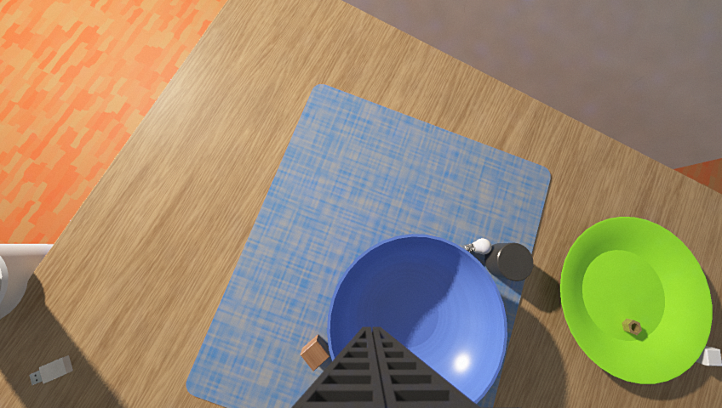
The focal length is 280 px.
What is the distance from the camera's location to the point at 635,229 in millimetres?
360

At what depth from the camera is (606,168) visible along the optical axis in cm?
38.8

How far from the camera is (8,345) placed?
30.6 centimetres

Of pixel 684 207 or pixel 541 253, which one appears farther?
pixel 684 207

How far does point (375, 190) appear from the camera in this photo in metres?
0.36

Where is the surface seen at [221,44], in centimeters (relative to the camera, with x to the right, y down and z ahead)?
(-19.0, -21.8, 37.7)

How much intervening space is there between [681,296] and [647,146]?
14.85 inches

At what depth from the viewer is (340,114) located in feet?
1.22

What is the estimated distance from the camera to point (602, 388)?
342mm

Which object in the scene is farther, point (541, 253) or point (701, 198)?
point (701, 198)

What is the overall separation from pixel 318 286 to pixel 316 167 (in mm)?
148

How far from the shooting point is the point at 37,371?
29.9cm

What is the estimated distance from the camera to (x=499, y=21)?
0.49 meters

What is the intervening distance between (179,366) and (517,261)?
0.41 metres

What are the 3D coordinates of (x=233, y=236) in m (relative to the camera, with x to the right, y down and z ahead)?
(-0.157, 0.040, 0.340)

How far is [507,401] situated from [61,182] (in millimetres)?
1612

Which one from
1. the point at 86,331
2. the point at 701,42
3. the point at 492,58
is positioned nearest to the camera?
the point at 86,331
